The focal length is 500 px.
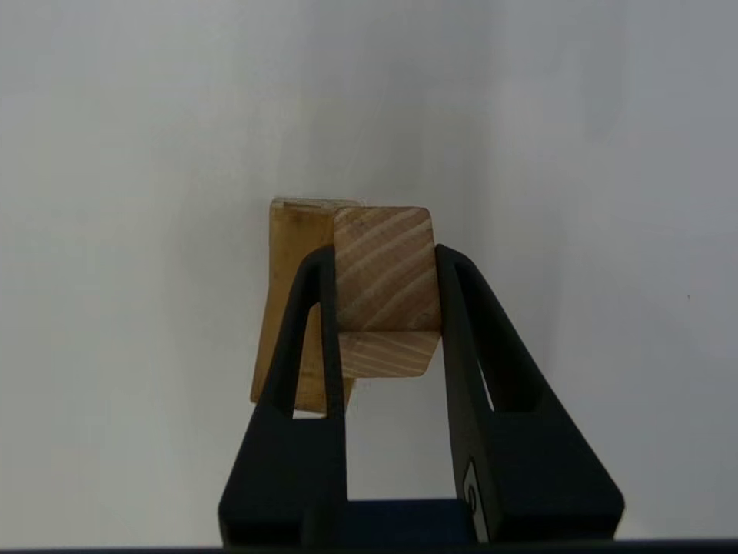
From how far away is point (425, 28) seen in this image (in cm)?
16.4

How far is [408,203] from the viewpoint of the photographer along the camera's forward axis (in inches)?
7.05

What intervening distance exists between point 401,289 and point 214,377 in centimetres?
10.6

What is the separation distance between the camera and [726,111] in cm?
18.1

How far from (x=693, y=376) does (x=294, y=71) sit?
19.9cm

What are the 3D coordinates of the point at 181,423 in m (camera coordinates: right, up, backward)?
(-0.075, -0.058, -0.194)

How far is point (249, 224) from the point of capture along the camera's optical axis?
0.176 meters

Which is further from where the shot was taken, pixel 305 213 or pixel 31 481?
pixel 31 481

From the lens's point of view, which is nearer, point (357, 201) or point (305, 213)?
point (305, 213)

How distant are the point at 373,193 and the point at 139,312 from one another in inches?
3.81

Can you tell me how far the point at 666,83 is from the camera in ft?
0.578

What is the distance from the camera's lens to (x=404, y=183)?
17.7cm

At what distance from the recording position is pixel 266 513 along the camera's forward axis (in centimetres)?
6.6

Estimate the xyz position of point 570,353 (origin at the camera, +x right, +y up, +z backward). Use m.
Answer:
(0.080, -0.031, -0.200)

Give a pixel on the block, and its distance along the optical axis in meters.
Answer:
(384, 285), 0.117 meters

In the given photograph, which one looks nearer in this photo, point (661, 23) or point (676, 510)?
point (661, 23)

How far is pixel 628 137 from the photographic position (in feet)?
0.590
